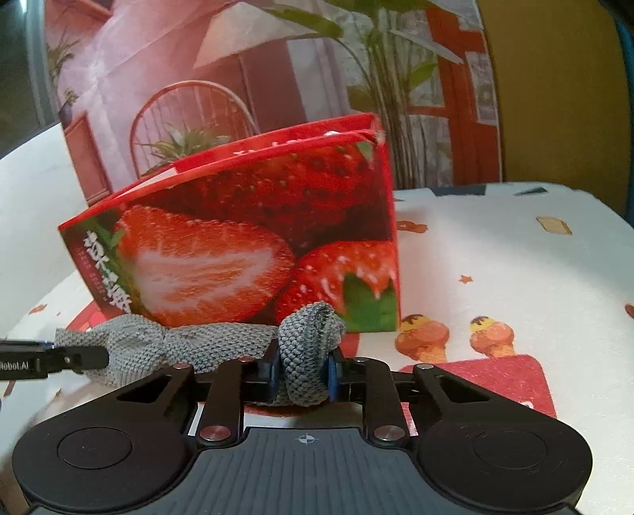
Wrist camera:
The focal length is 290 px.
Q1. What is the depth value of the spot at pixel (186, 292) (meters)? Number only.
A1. 0.221

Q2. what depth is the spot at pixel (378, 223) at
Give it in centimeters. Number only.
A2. 15.6

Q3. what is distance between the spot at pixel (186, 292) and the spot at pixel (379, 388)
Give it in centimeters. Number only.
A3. 18.4

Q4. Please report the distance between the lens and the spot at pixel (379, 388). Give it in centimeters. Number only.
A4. 7.8

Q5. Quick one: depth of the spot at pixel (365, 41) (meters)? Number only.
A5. 0.433

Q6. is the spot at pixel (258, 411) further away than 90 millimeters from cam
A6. yes

